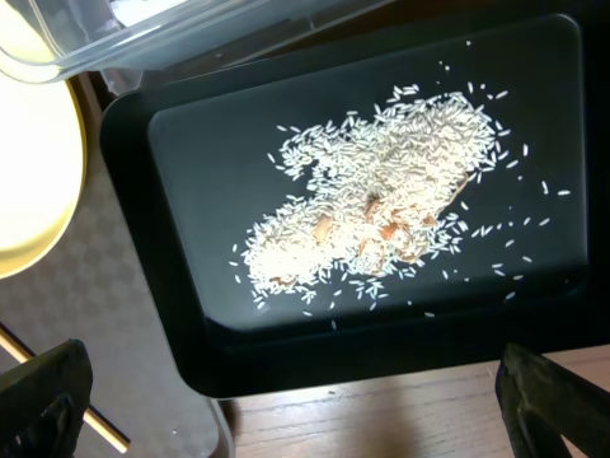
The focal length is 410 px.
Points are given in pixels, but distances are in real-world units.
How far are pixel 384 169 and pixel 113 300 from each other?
0.661ft

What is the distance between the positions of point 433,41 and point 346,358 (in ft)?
0.638

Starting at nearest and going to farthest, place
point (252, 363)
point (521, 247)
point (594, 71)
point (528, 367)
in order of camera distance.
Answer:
point (528, 367)
point (594, 71)
point (521, 247)
point (252, 363)

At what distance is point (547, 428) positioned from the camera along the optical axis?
0.276ft

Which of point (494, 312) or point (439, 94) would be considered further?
point (494, 312)

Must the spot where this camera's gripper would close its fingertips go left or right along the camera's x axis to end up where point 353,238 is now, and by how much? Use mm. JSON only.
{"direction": "right", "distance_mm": 34}

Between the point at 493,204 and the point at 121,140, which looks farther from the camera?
the point at 493,204

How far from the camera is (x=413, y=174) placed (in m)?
0.231

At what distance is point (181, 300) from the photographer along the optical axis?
26.0 centimetres

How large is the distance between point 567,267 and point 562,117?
92 mm

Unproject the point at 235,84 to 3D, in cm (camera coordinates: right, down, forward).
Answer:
(-4.0, -8.2, 23.3)

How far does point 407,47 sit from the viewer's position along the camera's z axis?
0.737 ft

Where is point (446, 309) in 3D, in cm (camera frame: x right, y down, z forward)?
(9.2, 5.3, 27.2)

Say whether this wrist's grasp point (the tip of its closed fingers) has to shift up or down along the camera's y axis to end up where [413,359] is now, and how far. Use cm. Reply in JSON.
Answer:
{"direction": "down", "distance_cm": 4.6}

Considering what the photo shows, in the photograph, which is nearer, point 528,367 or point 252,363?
point 528,367

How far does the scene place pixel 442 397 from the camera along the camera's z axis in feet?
0.972

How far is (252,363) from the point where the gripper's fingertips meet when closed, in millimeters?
195

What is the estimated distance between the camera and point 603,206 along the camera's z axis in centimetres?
24.1

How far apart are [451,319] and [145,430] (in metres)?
0.242

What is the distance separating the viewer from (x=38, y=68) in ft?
0.460

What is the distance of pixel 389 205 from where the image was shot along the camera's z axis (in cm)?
24.1

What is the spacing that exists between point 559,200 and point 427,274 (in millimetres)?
87

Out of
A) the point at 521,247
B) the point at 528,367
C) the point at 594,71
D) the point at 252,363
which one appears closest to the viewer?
the point at 528,367

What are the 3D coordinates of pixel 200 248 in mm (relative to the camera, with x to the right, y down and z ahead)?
(-68, 13, 266)

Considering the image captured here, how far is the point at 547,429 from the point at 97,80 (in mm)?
264

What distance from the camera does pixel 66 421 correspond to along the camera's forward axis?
0.278 feet

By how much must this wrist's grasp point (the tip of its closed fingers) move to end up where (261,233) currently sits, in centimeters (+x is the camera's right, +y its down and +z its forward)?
(-2.4, -3.2, 16.6)
